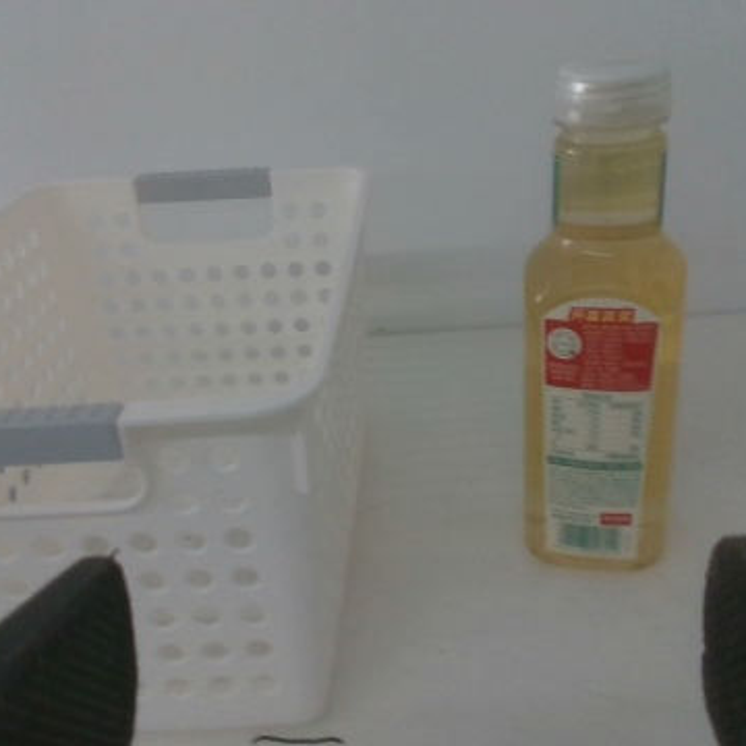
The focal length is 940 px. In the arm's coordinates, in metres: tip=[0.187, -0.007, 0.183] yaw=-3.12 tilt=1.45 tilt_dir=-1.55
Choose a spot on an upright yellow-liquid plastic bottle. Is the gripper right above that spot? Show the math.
Upright yellow-liquid plastic bottle: at (604, 330)
Going straight down, the gripper lands: below the image
Offset right in the image ~ 0.074 m
Offset up in the image ~ 0.216 m
Image right, in the arm's axes = (cos(yaw), sin(yaw)) = (cos(-3.12), sin(-3.12)) = (-1.000, -0.022)
Image up, in the arm's axes = (-sin(yaw), cos(yaw)) = (0.022, -1.000)
Move = offset right * image right + offset up * image up = 0.074 * (-1.000, -0.022) + 0.216 * (0.022, -1.000) = (-0.069, -0.218) m
Goal = tip + move = (0.187, -0.007) + (-0.069, -0.218) = (0.118, -0.225) m
Distance to move = sqrt((-0.069)**2 + (-0.218)**2) = 0.229 m
Lined up (within 0.02 m)? 0.229 >= 0.02, so no
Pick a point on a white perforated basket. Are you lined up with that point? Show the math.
White perforated basket: at (38, 423)
Going straight down, the gripper lands: below the image
Offset right in the image ~ -0.100 m
Offset up in the image ~ 0.130 m
Image right, in the arm's axes = (cos(yaw), sin(yaw)) = (cos(-3.12), sin(-3.12)) = (-1.000, -0.022)
Image up, in the arm's axes = (-sin(yaw), cos(yaw)) = (0.022, -1.000)
Move = offset right * image right + offset up * image up = -0.100 * (-1.000, -0.022) + 0.130 * (0.022, -1.000) = (0.103, -0.128) m
Goal = tip + move = (0.187, -0.007) + (0.103, -0.128) = (0.290, -0.135) m
Distance to move = sqrt(0.103**2 + (-0.128)**2) = 0.164 m
Lined up (within 0.02 m)? 0.164 >= 0.02, so no
